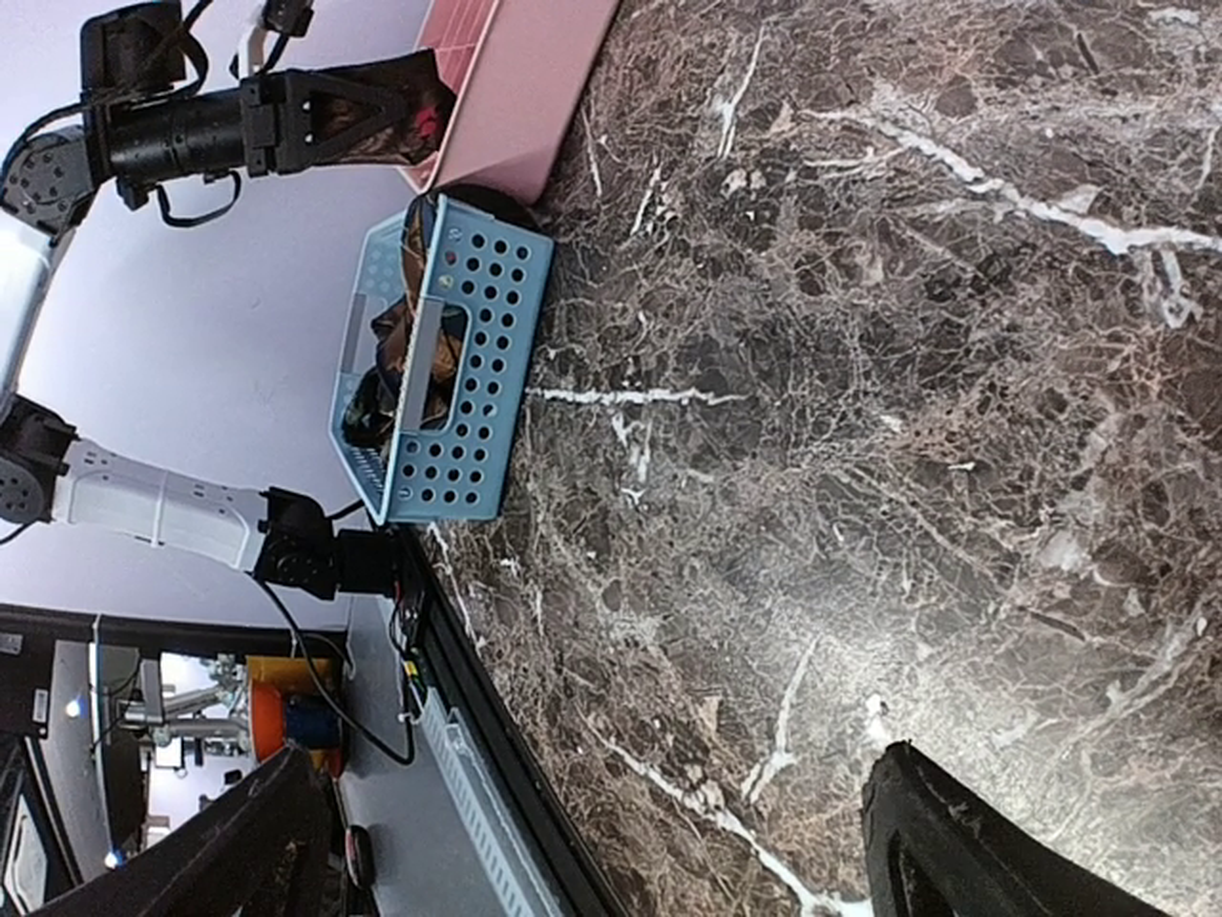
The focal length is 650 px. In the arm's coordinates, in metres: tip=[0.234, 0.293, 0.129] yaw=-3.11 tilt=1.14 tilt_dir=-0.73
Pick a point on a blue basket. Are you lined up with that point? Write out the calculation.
Blue basket: at (489, 266)
Spot straight below the gripper: (959, 696)
Error right in the image ≈ -0.241 m
Error up in the image ≈ 0.235 m
Image right, in the arm's axes = (cos(yaw), sin(yaw)) = (cos(-3.11), sin(-3.11)) = (-1.000, -0.032)
Image up, in the arm's axes = (-sin(yaw), cos(yaw)) = (0.032, -1.000)
Move = error right × image right + error up × image up = -0.241 × (-1.000, -0.032) + 0.235 × (0.032, -1.000) = (0.249, -0.227) m
Goal = tip + move = (0.234, 0.293) + (0.249, -0.227) = (0.483, 0.066) m
Distance to move = √(0.249² + (-0.227)²) = 0.337 m
Lined up (within 0.02 m)? 0.337 ≥ 0.02, so no
